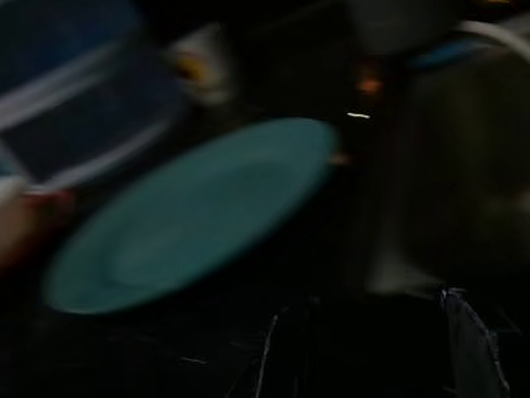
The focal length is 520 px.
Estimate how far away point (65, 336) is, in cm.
31.6
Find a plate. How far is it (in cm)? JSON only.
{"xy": [191, 216], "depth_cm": 38.9}
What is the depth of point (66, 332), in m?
0.32
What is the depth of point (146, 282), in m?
0.32
